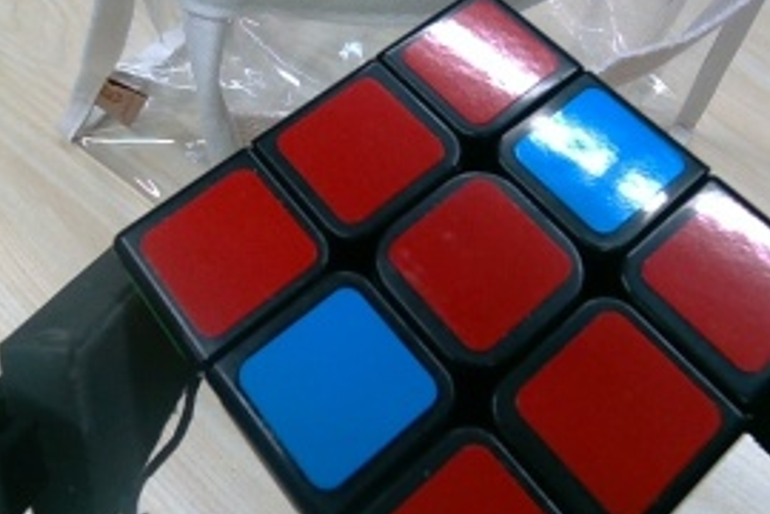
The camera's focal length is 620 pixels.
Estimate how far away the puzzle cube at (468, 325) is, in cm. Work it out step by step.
True size ≈ 4.9 cm
Edges: (269, 469), (697, 161)
Size in the image = √((697 − 269)² + (469 − 161)²) = 527 px
Distance from the camera = focal length × true size ÷ size in the image = 620 × 4.9 ÷ 527 = 5.8 cm
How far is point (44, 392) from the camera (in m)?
0.061
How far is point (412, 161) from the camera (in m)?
0.061
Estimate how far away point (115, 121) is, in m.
0.305
